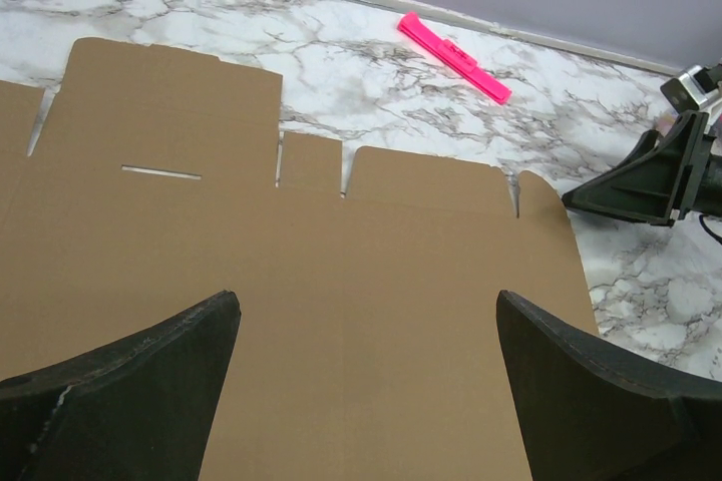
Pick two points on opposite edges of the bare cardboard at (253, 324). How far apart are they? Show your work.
True size ~ 27.1 cm
Edges: (209, 441), (325, 139)
Size in pixels = sqrt((325 - 209)**2 + (441 - 139)**2) = 324 px
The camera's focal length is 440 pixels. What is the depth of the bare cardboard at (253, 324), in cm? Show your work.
Distance from the camera = focal length * true size / size in pixels = 440 * 27.1 / 324 = 36.8 cm
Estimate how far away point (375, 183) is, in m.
0.413
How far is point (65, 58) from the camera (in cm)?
37.0
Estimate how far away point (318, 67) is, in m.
0.457
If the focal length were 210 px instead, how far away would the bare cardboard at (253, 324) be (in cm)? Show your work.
Distance from the camera = focal length * true size / size in pixels = 210 * 27.1 / 324 = 17.6 cm
